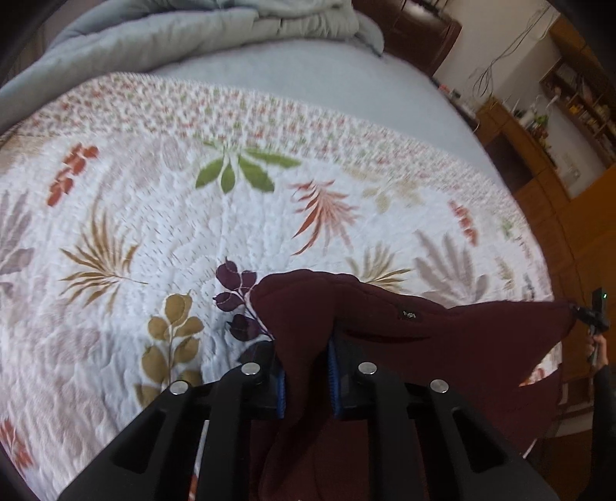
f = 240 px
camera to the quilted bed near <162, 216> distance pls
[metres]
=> approx. 0.185 metres
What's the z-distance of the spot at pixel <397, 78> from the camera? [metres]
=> approx. 0.686 metres
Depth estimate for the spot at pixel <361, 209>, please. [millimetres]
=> approx. 286 millimetres
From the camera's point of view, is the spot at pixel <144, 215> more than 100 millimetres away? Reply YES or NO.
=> YES
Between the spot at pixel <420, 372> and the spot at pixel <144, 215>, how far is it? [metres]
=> approx. 0.266 metres
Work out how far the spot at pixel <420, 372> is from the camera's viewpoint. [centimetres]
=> approx. 14.8 centimetres
